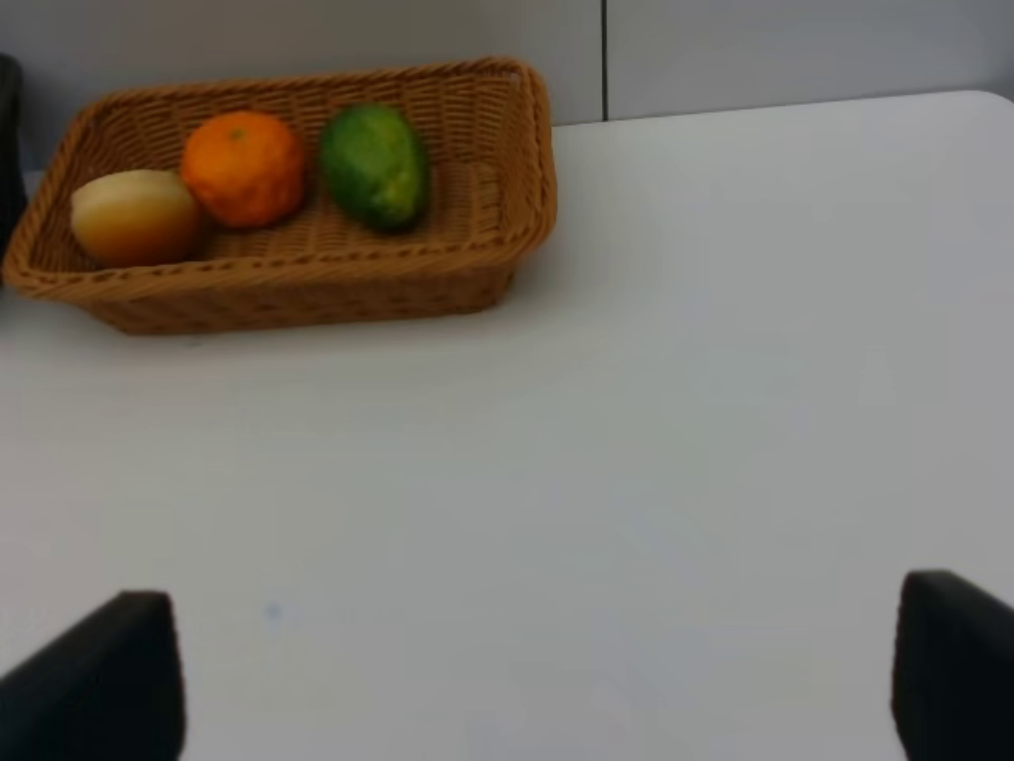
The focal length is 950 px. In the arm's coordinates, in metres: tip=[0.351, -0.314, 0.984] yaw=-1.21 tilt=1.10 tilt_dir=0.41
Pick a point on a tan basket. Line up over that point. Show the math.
Tan basket: at (303, 286)
Spot straight below the gripper: below the image
Error right in the image ≈ -0.129 m
Error up in the image ≈ 0.305 m
Image right, in the arm's axes = (cos(yaw), sin(yaw)) = (cos(-1.21), sin(-1.21)) = (0.353, -0.936)
Image up, in the arm's axes = (-sin(yaw), cos(yaw)) = (0.936, 0.353)
Move = error right · image right + error up · image up = -0.129 · (0.353, -0.936) + 0.305 · (0.936, 0.353) = (0.240, 0.228) m
Target = tip + move = (0.351, -0.314) + (0.240, 0.228) = (0.591, -0.086) m
Length of the move = √(0.240² + 0.228²) = 0.331 m
Lined up already (within 0.02 m)? 0.331 ≥ 0.02, so no
